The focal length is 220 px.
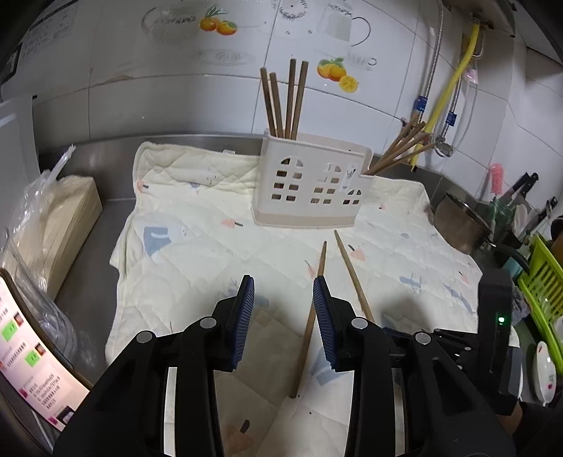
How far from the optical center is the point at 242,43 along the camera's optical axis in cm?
26.2

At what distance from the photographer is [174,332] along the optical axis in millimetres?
175

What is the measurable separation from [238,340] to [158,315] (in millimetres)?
161

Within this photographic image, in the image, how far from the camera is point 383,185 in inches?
19.80

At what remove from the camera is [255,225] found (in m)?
0.338

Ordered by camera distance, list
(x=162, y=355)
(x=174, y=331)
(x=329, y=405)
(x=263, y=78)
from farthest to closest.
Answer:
(x=263, y=78)
(x=174, y=331)
(x=329, y=405)
(x=162, y=355)

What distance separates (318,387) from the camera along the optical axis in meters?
0.160

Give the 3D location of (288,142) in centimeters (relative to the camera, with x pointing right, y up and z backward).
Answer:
(0.5, 10.9, -26.6)

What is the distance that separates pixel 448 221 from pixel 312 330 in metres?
0.454

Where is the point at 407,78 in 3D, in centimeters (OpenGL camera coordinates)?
(29.8, 35.9, -36.7)

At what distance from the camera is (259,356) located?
17.8 centimetres

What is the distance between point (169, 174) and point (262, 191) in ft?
0.546

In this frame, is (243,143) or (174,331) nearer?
(174,331)

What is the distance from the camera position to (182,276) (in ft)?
0.757

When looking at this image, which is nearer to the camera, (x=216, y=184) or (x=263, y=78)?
(x=263, y=78)

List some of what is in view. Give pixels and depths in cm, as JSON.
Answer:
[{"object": "steel pot", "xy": [457, 225], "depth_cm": 40.1}]

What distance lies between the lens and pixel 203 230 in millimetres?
301

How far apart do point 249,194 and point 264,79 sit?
0.221 m
